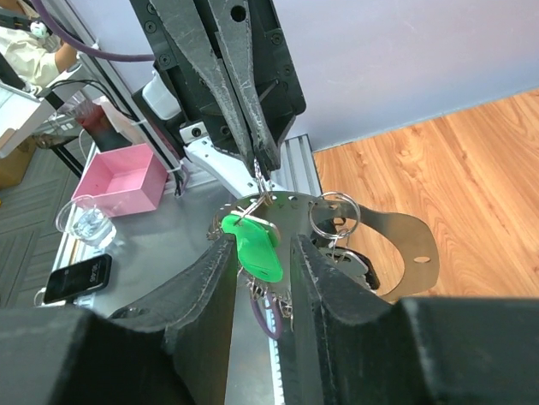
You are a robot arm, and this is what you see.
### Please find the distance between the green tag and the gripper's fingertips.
0.6 centimeters

